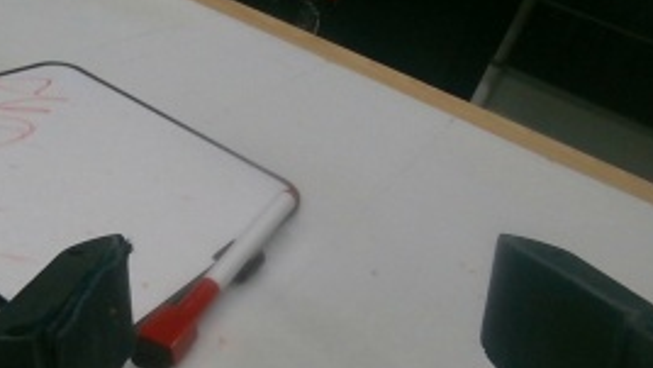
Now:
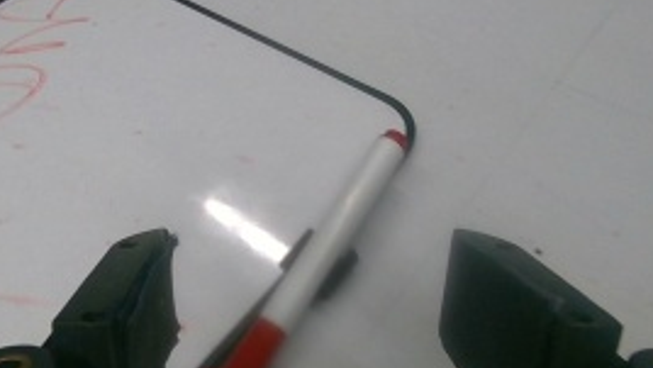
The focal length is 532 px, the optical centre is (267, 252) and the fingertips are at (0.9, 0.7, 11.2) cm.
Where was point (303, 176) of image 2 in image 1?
[227, 211]
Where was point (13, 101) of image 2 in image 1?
[8, 138]
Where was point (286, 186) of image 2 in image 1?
[214, 216]
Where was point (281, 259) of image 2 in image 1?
[213, 254]
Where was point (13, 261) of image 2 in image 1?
[11, 234]
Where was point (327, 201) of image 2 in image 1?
[244, 226]
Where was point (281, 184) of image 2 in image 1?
[211, 214]
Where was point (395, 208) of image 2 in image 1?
[288, 238]
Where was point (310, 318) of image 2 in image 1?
[230, 292]
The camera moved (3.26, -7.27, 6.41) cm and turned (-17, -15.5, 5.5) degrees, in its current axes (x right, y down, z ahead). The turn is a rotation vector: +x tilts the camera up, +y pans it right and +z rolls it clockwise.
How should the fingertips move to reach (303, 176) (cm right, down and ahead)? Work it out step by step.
In image 1: (227, 211)
Lens distortion: small
With the camera's turn undone = (227, 211) rotated by (17, 15.5, -5.5) degrees = (363, 38)
Shift in y = 38 - 176 = -138 px
Pixels from centre = 38 - 252 = -214 px
Depth = (focal length * move down - pixels from centre * move ahead) / shift = (532 * (-7.27) - (-214) * 6.41) / (-138) = (-3867.64 - (-1371.74)) / (-138) = -2495.9 / (-138) = 18.1 cm
Right of the camera = (x - centre x) * depth / focal length = (303 - 267) * 18.1 / 532 = 1.2 cm
Down from the camera = (y - centre y) * depth / focal length = (176 - 252) * 18.1 / 532 = -2.6 cm
Offset = (right, down, depth) - fingertips = (1.2, -2.6, 18.1) - (0.9, 0.7, 11.2) = (0.3, -3.3, 6.9) cm
Is that point where the fingertips would close? no
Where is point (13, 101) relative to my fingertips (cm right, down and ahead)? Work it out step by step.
In image 1: (8, 138)
Lens distortion: small
With the camera's turn undone = (8, 138) rotated by (17, 15.5, -5.5) degrees = (135, -4)
Shift in x = 135 - 13 = 122 px
Pixels from centre = 135 - 267 = -132 px
Depth = (focal length * move right - pixels from centre * move ahead) / shift = (532 * 3.26 - (-132) * 6.41) / 122 = (1734.32 - (-846.12)) / 122 = 2580.44 / 122 = 21.2 cm
Right of the camera ≈ -10.2 cm
Down from the camera ≈ -6.1 cm
Offset = (right, down, depth) - fingertips = (-10.2, -6.1, 21.2) - (0.9, 0.7, 11.2) = (-11.1, -6.8, 10.0) cm
Is that point where the fingertips would close? no
